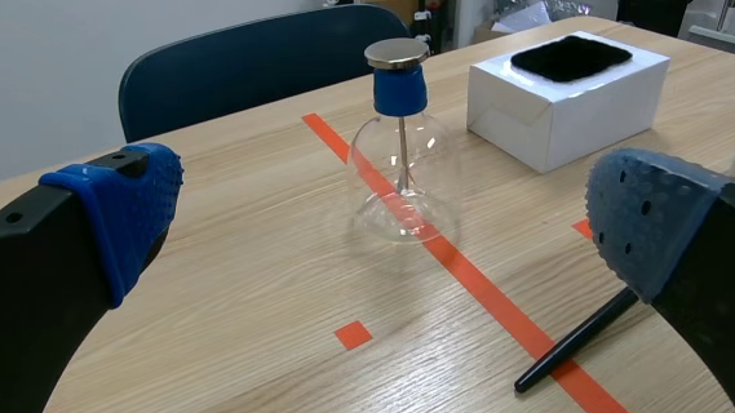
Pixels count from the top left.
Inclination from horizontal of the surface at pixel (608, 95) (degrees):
89
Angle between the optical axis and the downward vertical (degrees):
53
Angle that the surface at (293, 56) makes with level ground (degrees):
57
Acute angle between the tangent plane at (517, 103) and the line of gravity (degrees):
0
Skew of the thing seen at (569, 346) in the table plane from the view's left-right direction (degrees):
36
